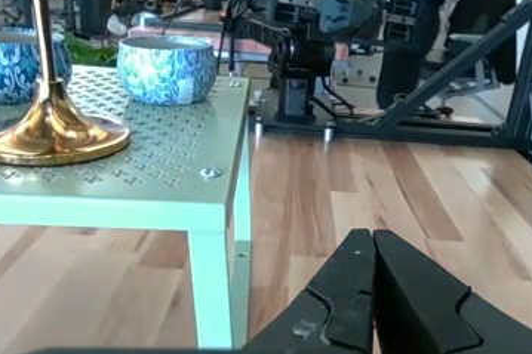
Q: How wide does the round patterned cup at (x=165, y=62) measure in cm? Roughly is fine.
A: Best guess: 6 cm.
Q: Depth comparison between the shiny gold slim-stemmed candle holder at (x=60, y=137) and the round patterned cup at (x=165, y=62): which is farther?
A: the round patterned cup
